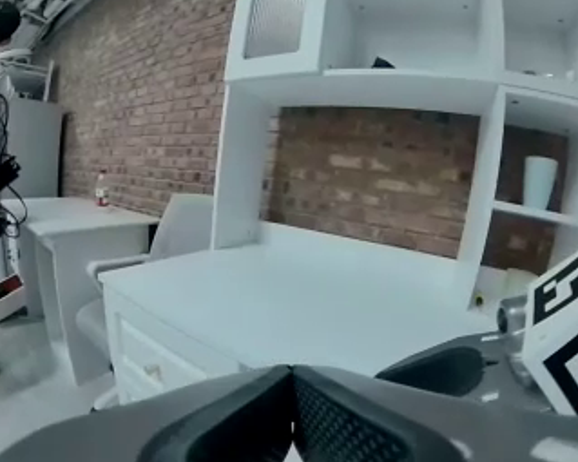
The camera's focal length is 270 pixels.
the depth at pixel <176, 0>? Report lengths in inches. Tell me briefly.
The distance from the camera to pixel <176, 0> is 48.8 in.
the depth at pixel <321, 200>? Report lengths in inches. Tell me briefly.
The distance from the camera to pixel <321, 200> is 38.9 in.
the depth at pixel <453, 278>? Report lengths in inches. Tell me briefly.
The distance from the camera to pixel <453, 278> is 27.9 in.
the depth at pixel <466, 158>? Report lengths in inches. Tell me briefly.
The distance from the camera to pixel <466, 158> is 29.6 in.
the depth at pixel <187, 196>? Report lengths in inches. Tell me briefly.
The distance from the camera to pixel <187, 196> is 49.2 in.
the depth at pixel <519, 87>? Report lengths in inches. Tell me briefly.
The distance from the camera to pixel <519, 87> is 16.9 in.
